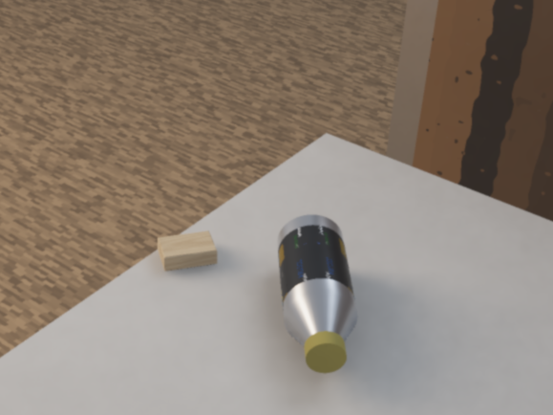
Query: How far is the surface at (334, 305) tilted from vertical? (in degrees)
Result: roughly 55 deg
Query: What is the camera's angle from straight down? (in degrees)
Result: roughly 55 deg
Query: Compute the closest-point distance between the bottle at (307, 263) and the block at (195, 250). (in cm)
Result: roughly 5 cm
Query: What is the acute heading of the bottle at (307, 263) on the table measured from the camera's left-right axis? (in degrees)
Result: roughly 87 deg
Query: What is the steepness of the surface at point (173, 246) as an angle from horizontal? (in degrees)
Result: roughly 0 deg
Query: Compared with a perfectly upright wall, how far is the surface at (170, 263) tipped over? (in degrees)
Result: roughly 0 deg
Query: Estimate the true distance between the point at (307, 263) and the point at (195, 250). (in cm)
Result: roughly 12 cm
